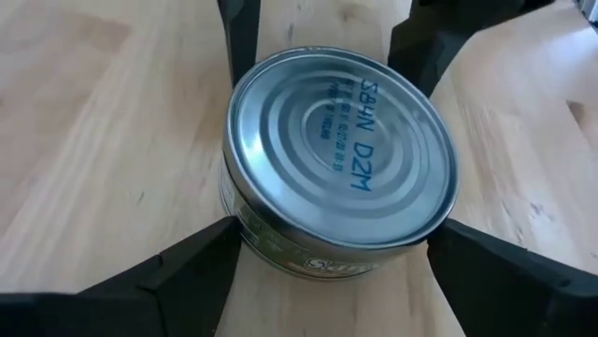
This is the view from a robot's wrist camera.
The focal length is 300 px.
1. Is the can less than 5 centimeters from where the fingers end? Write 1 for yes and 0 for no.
1
